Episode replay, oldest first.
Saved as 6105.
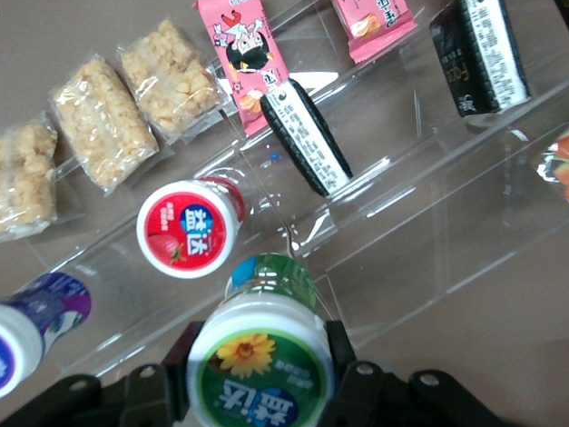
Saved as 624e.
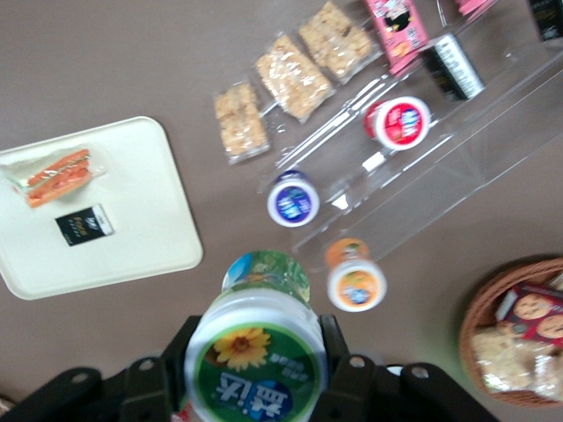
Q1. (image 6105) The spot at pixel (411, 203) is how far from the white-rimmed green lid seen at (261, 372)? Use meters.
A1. 0.287 m

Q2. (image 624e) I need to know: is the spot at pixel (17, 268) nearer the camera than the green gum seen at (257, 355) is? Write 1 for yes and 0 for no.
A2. 0

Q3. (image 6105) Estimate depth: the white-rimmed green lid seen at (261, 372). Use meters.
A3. 0.120 m

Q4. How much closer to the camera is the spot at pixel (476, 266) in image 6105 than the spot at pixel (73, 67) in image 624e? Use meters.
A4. 0.146 m

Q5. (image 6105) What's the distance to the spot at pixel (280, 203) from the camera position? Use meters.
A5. 0.361 m

